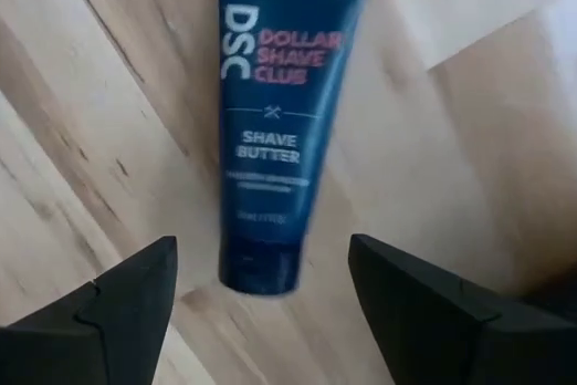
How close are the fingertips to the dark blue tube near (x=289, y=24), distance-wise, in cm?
6.7 centimetres
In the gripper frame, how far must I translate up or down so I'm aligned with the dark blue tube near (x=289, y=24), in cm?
6.3 centimetres up
